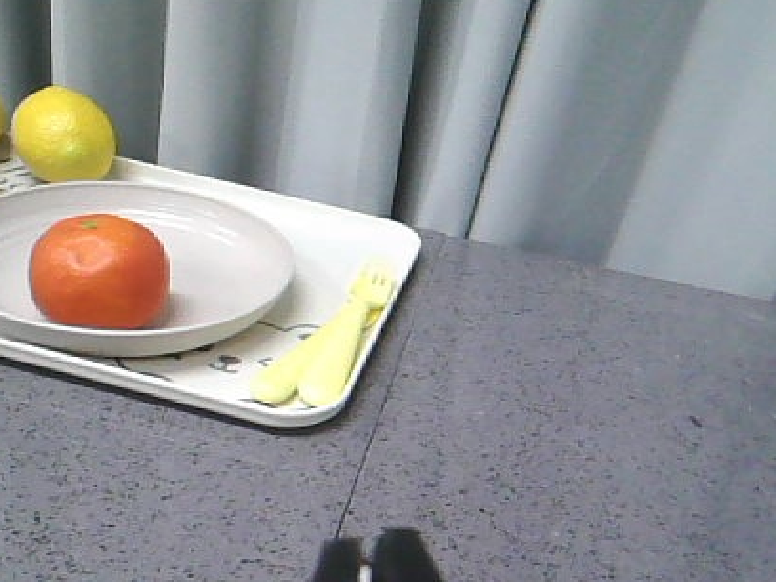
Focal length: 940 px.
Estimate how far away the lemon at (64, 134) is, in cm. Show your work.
True size ≈ 6.7 cm
Opposite edges: (12, 134), (115, 134)
Size in pixels = 115 − 12 = 103 px
Distance from the camera = focal length × true size / size in pixels = 940 × 6.7 / 103 = 61.1 cm
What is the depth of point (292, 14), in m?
0.677
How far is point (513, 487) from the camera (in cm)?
45.0
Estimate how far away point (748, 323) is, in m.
0.647
